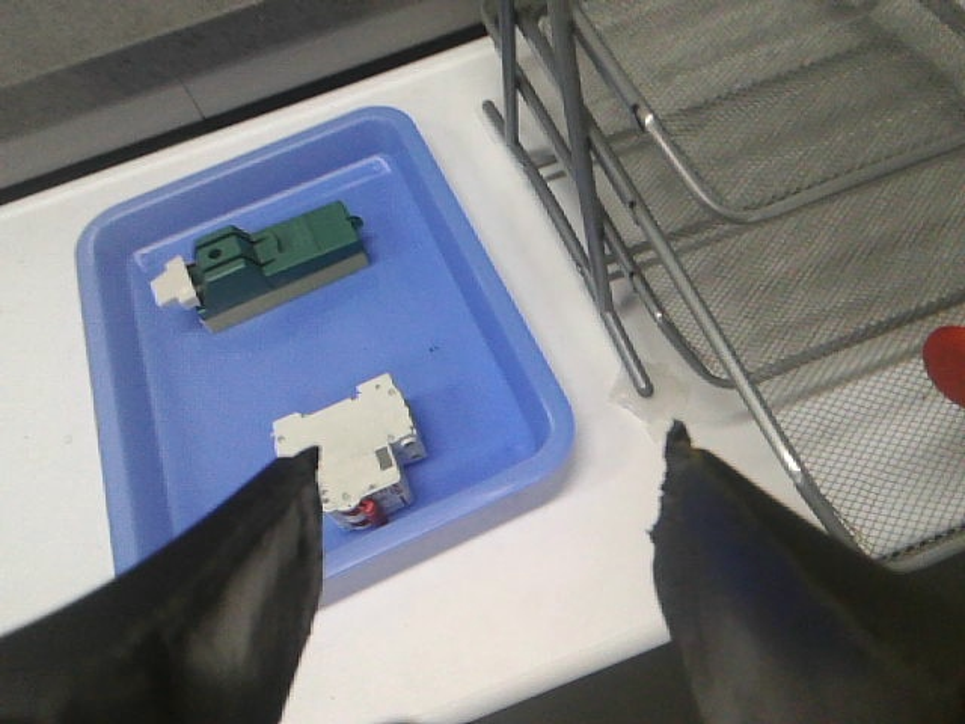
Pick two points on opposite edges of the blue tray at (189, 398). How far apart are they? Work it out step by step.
True size ≈ 25.8 cm
Edges: (100, 441), (499, 281)
Size in pixels = √((499 − 100)² + (441 − 281)²) = 430 px
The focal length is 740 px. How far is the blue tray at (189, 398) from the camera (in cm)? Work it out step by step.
Distance = focal length × true size ÷ size in pixels = 740 × 25.8 ÷ 430 = 44.4 cm
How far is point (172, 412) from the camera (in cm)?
47.9
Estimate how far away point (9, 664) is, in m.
0.061
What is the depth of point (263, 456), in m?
0.453
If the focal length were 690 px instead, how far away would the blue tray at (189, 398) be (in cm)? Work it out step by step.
Distance = focal length × true size ÷ size in pixels = 690 × 25.8 ÷ 430 = 41.4 cm
